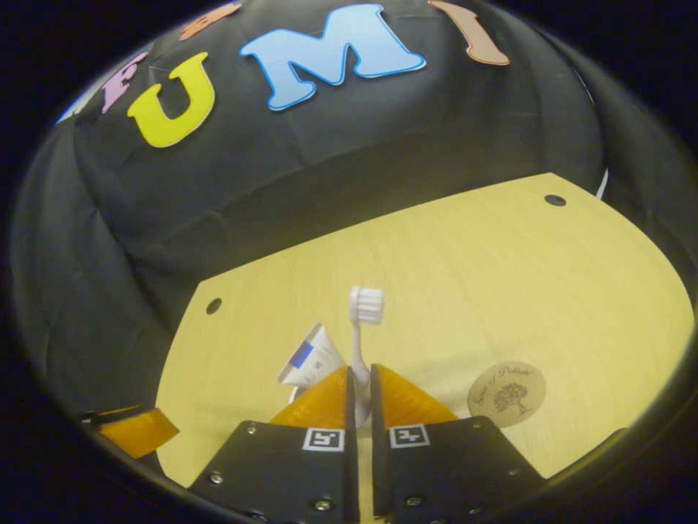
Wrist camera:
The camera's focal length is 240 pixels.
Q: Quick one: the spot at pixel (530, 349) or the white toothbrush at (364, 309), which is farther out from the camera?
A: Farther: the spot at pixel (530, 349)
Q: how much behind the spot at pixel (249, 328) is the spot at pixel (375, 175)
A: That's about 11.6 cm.
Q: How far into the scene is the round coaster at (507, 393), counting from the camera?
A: I'd say 17.5 cm.
